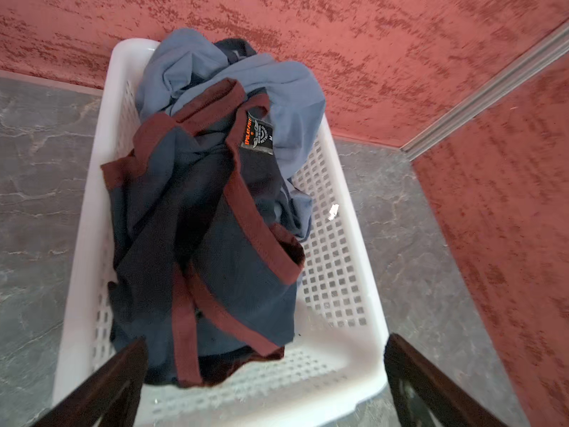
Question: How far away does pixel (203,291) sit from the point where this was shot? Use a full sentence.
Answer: Pixel (203,291) is at a depth of 17.3 centimetres.

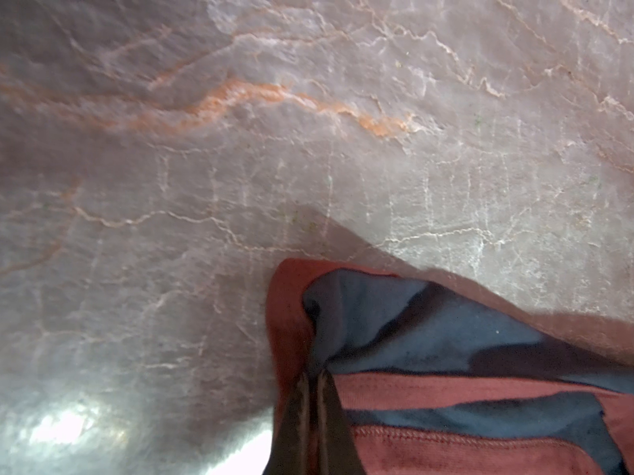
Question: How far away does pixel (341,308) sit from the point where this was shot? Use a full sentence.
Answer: Pixel (341,308) is at a depth of 10.2 centimetres.

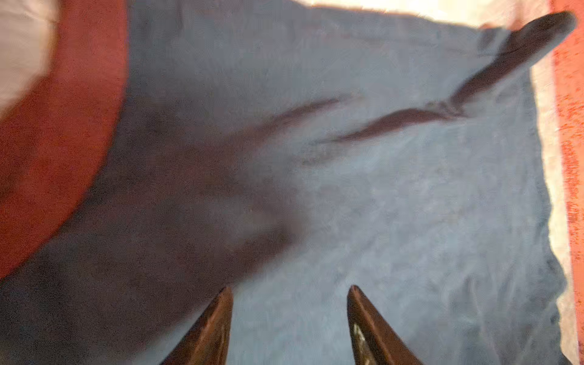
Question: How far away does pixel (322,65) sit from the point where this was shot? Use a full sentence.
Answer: Pixel (322,65) is at a depth of 13.0 centimetres.

